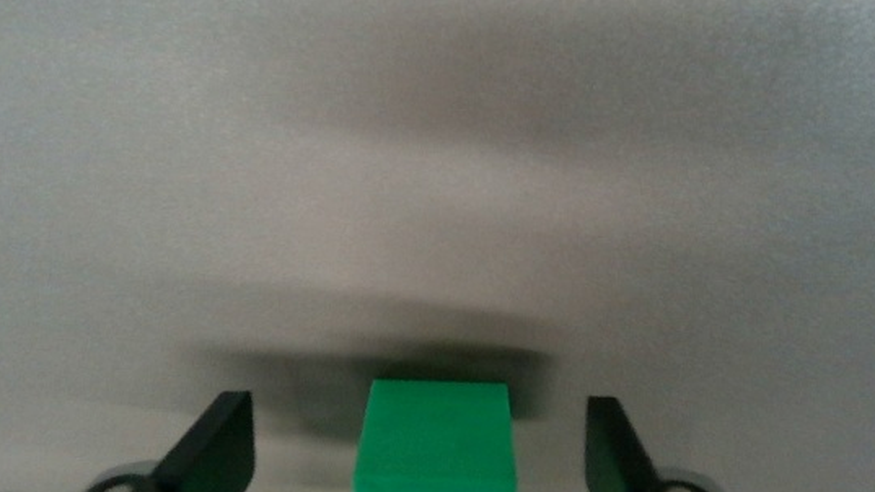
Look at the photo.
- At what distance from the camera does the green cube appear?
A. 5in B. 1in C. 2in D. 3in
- A. 5in
